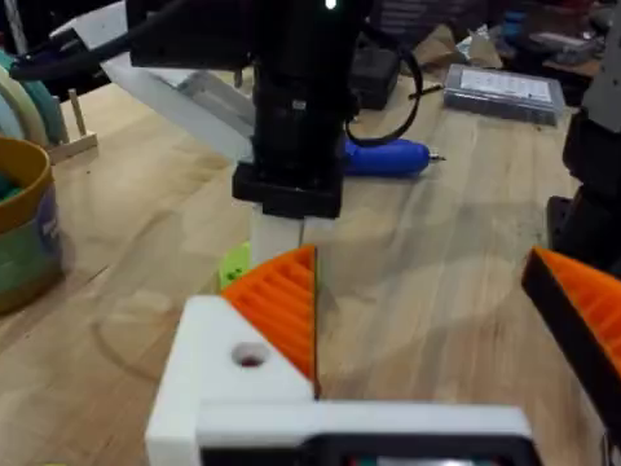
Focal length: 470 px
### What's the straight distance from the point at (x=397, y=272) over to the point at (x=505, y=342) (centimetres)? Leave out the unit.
11.1

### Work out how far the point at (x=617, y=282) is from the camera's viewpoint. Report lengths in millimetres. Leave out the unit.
170

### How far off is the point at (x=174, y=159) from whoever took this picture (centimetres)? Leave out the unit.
59.9

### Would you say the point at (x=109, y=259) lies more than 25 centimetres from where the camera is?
yes

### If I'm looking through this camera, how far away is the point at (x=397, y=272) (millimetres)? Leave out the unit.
446

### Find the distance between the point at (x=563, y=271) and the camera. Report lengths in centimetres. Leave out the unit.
17.6

